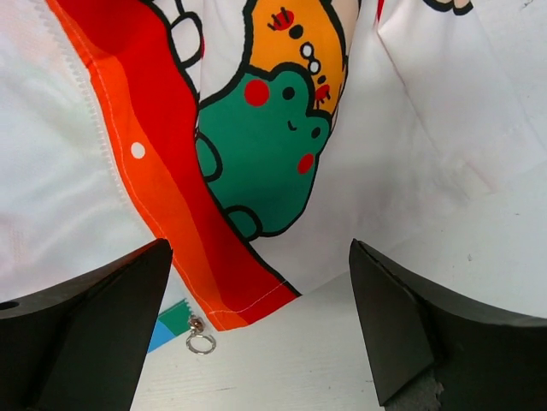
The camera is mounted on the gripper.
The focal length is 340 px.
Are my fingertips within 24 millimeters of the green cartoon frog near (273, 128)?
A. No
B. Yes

A

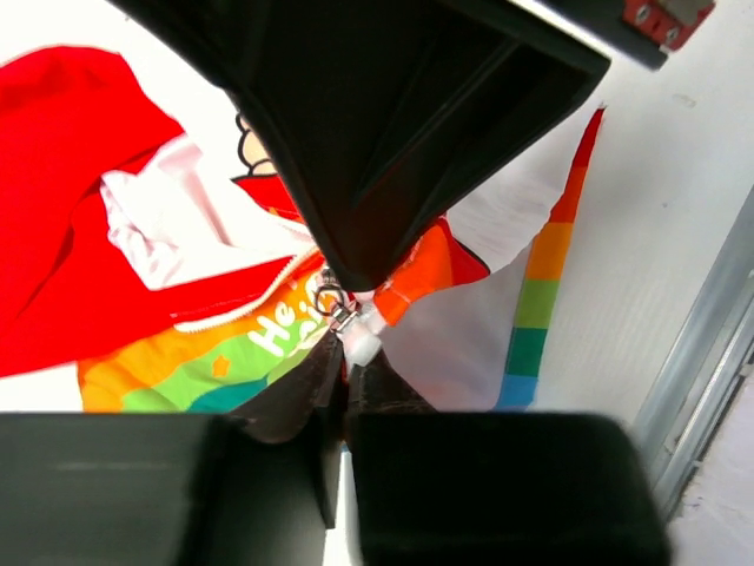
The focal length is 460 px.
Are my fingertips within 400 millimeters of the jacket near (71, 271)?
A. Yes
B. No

A

